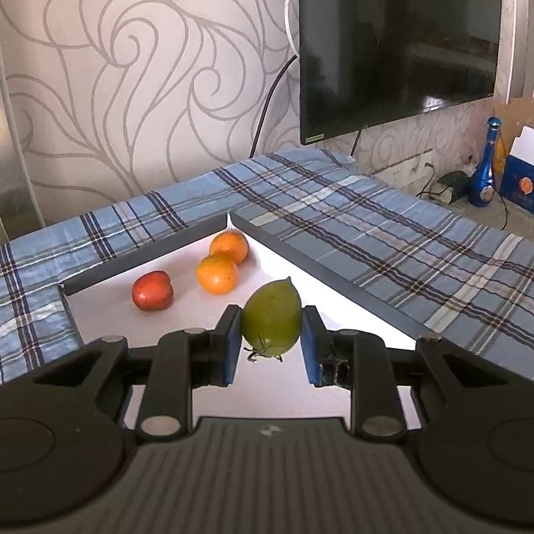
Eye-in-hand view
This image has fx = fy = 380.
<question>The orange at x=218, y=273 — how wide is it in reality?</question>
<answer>It's about 3.5 centimeters across.</answer>
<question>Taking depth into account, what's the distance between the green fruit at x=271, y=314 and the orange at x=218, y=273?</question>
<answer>That's roughly 15.9 centimeters.</answer>
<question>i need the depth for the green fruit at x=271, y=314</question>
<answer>I'd say 14.6 centimeters.</answer>
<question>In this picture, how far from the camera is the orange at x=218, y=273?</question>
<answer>Looks like 29.8 centimeters.</answer>
